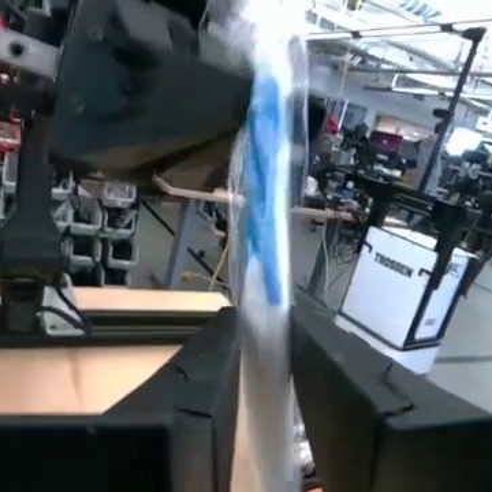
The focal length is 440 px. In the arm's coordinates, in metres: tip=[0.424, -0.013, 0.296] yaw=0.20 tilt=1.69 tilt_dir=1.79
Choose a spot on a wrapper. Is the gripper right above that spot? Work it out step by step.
Wrapper: pixel (265, 205)
Where the gripper would land: (261, 322)
Offset right in the image ≈ -0.006 m
Offset up in the image ≈ 0.000 m
Image right, in the arm's axes = (cos(yaw), sin(yaw)) = (cos(0.20), sin(0.20)) = (0.980, 0.199)
Image up, in the arm's axes = (-sin(yaw), cos(yaw)) = (-0.199, 0.980)
Move = offset right · image right + offset up · image up = -0.006 · (0.980, 0.199) + 0.000 · (-0.199, 0.980) = (-0.006, -0.001) m
Goal = tip + move = (0.424, -0.013) + (-0.006, -0.001) = (0.418, -0.014) m
Length of the move = √((-0.006)² + (-0.001)²) = 0.006 m
Lined up (within 0.02 m)? 0.006 < 0.02, so yes
